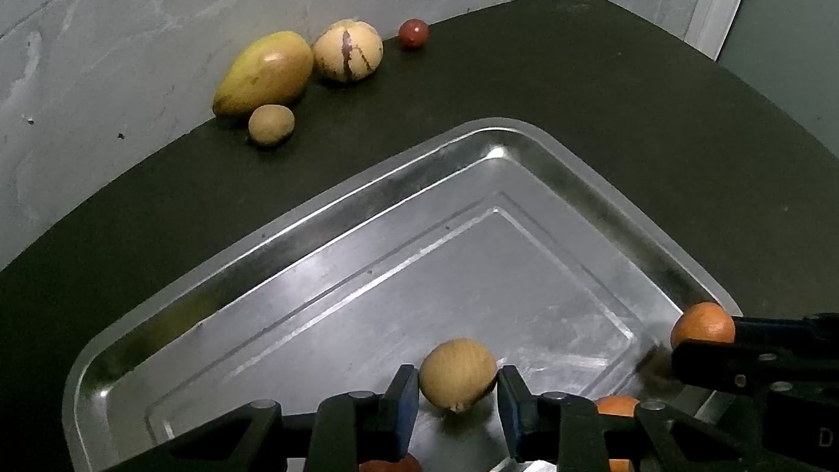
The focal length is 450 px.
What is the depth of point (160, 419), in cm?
16.9
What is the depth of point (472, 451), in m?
0.178
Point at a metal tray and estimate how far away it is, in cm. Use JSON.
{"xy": [345, 211], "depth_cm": 22.4}
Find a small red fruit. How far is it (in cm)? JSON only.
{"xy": [414, 33], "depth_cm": 30.9}
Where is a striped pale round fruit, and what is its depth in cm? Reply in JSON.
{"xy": [348, 52], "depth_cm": 26.7}
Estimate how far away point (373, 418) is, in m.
0.109
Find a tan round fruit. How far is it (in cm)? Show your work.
Pixel: (456, 372)
Endpoints: (426, 400), (488, 348)
Apparent size = sqrt((488 - 426)^2 + (400 - 348)^2) = 81 px
True size: about 2.9 cm
Depth = focal length * true size / apparent size = 450 * 2.9 / 81 = 16.1 cm
